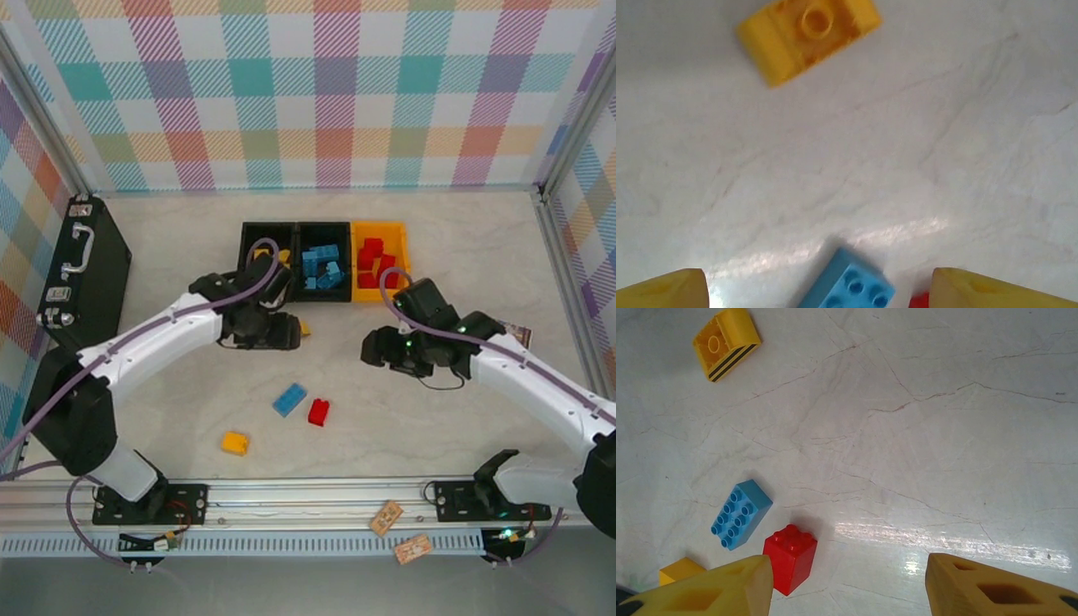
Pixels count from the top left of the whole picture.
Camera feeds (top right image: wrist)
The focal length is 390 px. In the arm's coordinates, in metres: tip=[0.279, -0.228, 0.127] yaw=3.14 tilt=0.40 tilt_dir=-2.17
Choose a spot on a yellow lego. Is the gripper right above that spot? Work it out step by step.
Yellow lego: pixel (809, 21)
Spot straight below the gripper: (767, 187)
Gap right in the image ≈ 0.017 m
Gap up in the image ≈ 0.077 m
Image right, in the arm's axes = (cos(yaw), sin(yaw)) = (cos(3.14), sin(3.14)) = (-1.000, 0.002)
Image up, in the arm's axes = (-sin(yaw), cos(yaw)) = (-0.002, -1.000)
Move = gap right × image right + gap up × image up = 0.017 × (-1.000, 0.002) + 0.077 × (-0.002, -1.000) = (-0.017, -0.077) m
Goal = tip + move = (0.279, -0.228) + (-0.017, -0.077) = (0.262, -0.305) m
Distance to move = √((-0.017)² + (-0.077)²) = 0.079 m
Lined up (within 0.02 m)? 0.079 ≥ 0.02, so no
